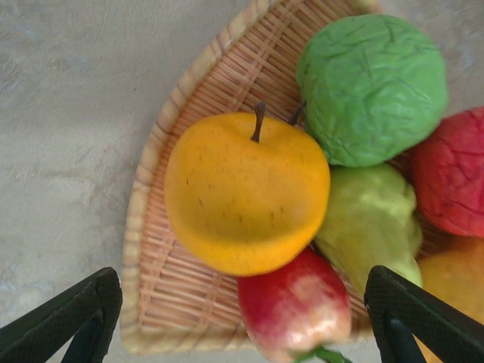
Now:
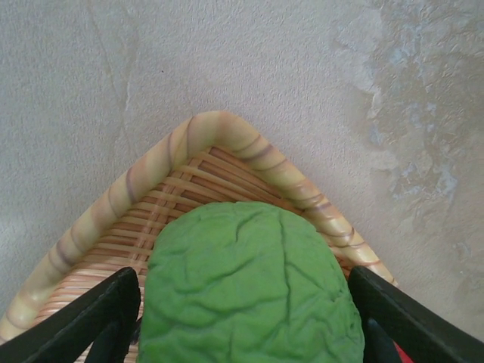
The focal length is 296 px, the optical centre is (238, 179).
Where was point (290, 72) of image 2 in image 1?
out of view
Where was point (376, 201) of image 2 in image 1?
hidden
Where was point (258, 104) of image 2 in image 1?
out of view
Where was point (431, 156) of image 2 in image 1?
[455, 37]
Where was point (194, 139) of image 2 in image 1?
out of view
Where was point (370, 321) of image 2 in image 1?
on the gripper
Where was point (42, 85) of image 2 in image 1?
out of view
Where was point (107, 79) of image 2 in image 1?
out of view
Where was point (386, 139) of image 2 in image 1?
[423, 19]
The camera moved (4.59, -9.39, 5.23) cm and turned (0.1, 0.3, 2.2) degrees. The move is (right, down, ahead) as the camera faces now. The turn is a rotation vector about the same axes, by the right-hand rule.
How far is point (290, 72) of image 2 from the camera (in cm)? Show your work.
Same point in image 1: out of view, so can't triangulate
Depth by eye ~ 13.3 cm
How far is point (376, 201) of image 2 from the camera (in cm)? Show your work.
Same point in image 1: hidden, so can't triangulate
Depth by eye ~ 15.2 cm
